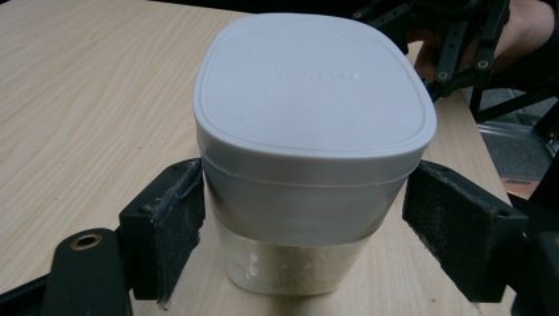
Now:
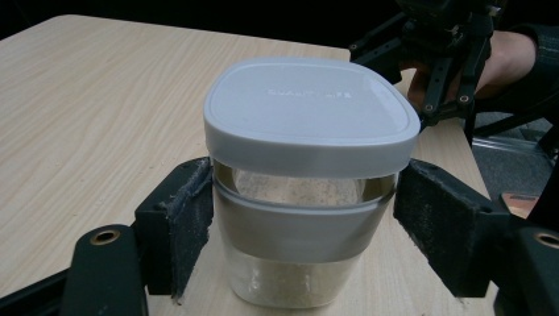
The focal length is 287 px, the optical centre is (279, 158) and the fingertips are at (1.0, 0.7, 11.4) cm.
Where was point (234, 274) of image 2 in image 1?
[229, 260]
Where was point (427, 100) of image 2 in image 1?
[441, 69]
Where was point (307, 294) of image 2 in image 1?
[310, 280]
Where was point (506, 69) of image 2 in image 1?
[524, 37]
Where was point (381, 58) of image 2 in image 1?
[389, 25]
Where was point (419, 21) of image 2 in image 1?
out of view
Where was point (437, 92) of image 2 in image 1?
[451, 59]
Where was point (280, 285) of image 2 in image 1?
[280, 271]
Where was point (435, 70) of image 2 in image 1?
[449, 35]
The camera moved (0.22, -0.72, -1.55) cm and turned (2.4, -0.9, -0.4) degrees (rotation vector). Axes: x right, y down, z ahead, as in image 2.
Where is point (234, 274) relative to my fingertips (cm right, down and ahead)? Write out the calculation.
Match in image 1: (229, 260)
Lens distortion: small
With the camera's turn undone = (229, 260) rotated by (-2.4, 0.9, 0.4) degrees = (232, 273)
Parallax in x = 232 - 234 = -2 px, too small to triangulate
Depth ≈ 15.2 cm
Right of the camera = (x - centre x) * depth / focal length = (234 - 279) * 15.2 / 287 = -2.4 cm
Down from the camera = (y - centre y) * depth / focal length = (274 - 158) * 15.2 / 287 = 6.1 cm
From the fingertips = (right, down, depth) - fingertips = (-2.4, 6.1, 15.2) - (1.0, 0.7, 11.4) = (-3.4, 5.4, 3.8) cm
Would the fingertips close on that exact spot? no
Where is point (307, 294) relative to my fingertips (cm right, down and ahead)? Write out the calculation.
Match in image 1: (310, 280)
Lens distortion: small
With the camera's turn undone = (310, 280) rotated by (-2.4, 0.9, 0.4) degrees = (314, 295)
Parallax in x = 314 - 307 = 7 px, too small to triangulate
Depth ≈ 15.1 cm
Right of the camera = (x - centre x) * depth / focal length = (307 - 279) * 15.1 / 287 = 1.5 cm
Down from the camera = (y - centre y) * depth / focal length = (294 - 158) * 15.1 / 287 = 7.2 cm
From the fingertips = (right, down, depth) - fingertips = (1.5, 7.2, 15.1) - (1.0, 0.7, 11.4) = (0.5, 6.5, 3.7) cm
Would the fingertips close on that exact spot? no
